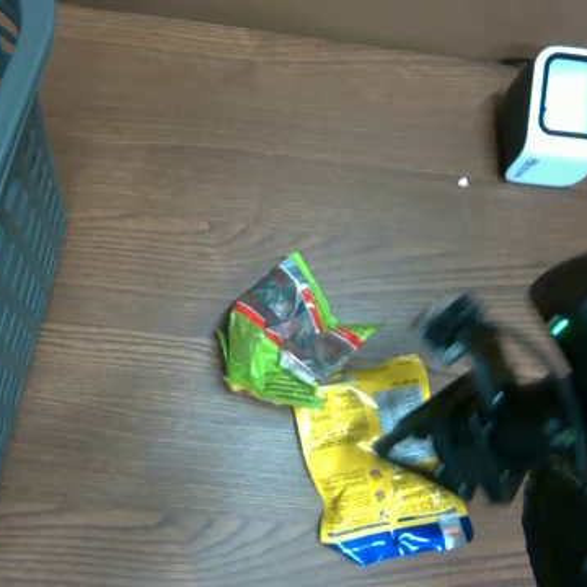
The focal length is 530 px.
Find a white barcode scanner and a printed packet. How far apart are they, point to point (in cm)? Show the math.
White barcode scanner: at (556, 111), depth ≈ 54.6 cm
Printed packet: at (393, 516), depth ≈ 46.8 cm
Gap in the image plane ≈ 43.3 cm
Depth gap = 54.6 - 46.8 = 7.8 cm
Straight-line distance = √(gap in the image plane² + depth gap²) = √(43.3² + 7.8²) = 44.0 cm
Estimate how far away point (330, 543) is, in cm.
47.1
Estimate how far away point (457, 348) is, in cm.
36.8
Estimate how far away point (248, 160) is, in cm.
57.7
